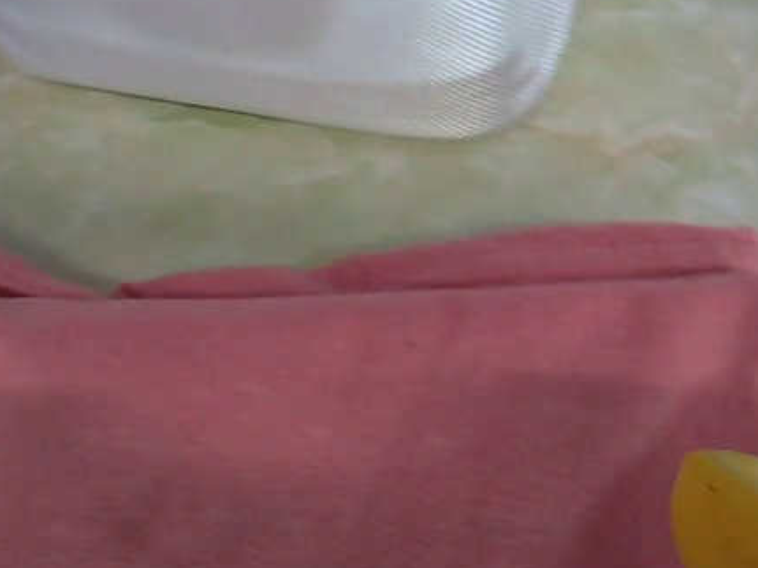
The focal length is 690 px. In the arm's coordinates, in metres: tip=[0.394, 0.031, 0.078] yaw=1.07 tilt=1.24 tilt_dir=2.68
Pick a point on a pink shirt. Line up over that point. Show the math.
Pink shirt: pixel (284, 438)
Spot straight below the gripper: (344, 531)
Offset right in the image: about -0.011 m
Offset up in the image: about 0.014 m
Image right, in the arm's axes = (cos(yaw), sin(yaw)) = (cos(1.07), sin(1.07)) = (0.480, 0.877)
Image up, in the arm's axes = (-sin(yaw), cos(yaw)) = (-0.877, 0.480)
Move = offset right * image right + offset up * image up = -0.011 * (0.480, 0.877) + 0.014 * (-0.877, 0.480) = (-0.018, -0.003) m
Goal = tip + move = (0.394, 0.031) + (-0.018, -0.003) = (0.376, 0.028) m
Distance to move = sqrt((-0.018)^2 + (-0.003)^2) = 0.018 m
Already lined up (within 0.02 m)? 0.018 < 0.02, so yes
